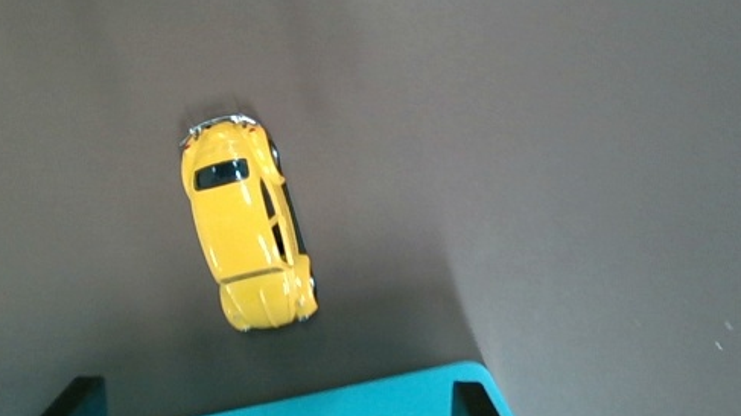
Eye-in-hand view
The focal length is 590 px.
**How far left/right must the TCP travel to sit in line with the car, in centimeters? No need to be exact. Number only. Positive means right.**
-2

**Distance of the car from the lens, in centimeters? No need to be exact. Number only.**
27

